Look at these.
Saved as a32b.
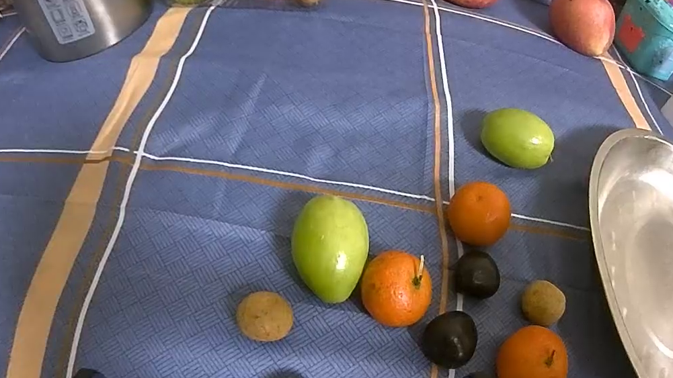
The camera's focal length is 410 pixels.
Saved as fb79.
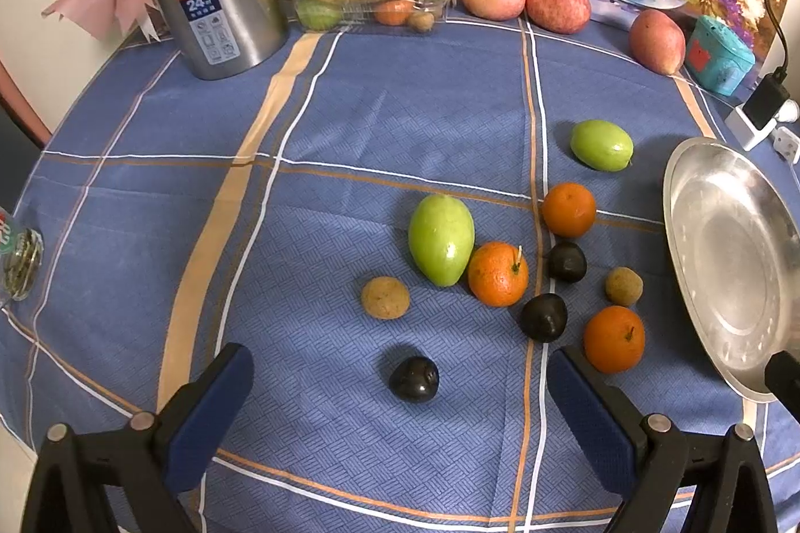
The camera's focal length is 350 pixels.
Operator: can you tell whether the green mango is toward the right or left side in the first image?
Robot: Right
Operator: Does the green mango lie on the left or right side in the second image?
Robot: Right
